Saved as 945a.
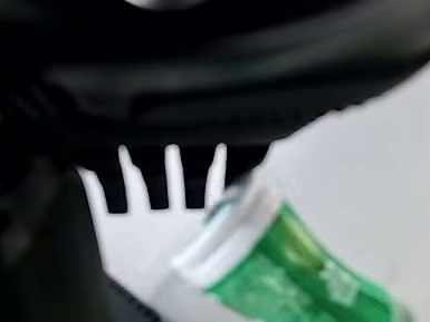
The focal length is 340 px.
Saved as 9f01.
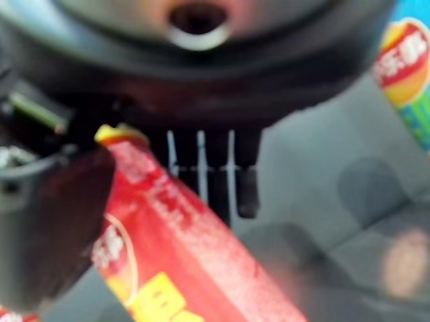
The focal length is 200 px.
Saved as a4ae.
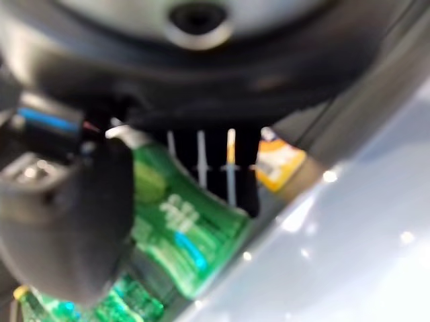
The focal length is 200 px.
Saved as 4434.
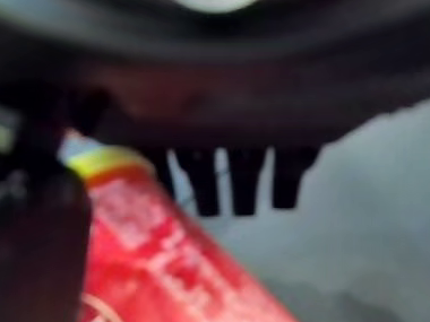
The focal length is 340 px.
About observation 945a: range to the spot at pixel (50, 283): 6.1 cm
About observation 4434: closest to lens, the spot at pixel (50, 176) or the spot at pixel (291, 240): The spot at pixel (50, 176)
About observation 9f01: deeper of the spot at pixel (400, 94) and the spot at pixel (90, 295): The spot at pixel (90, 295)
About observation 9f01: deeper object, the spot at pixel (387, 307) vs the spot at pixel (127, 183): The spot at pixel (387, 307)
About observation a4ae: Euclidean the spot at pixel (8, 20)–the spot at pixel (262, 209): 15.1 cm
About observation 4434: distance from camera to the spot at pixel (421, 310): 24.1 cm
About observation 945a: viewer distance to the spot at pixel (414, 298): 16.8 cm
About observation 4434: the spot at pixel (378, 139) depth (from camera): 27.5 cm
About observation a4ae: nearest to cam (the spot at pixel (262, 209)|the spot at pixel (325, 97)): The spot at pixel (325, 97)
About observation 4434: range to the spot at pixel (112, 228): 9.2 cm
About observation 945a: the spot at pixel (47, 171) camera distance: 6.3 cm
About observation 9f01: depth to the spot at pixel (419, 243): 16.5 cm
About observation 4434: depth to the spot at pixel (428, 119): 27.2 cm
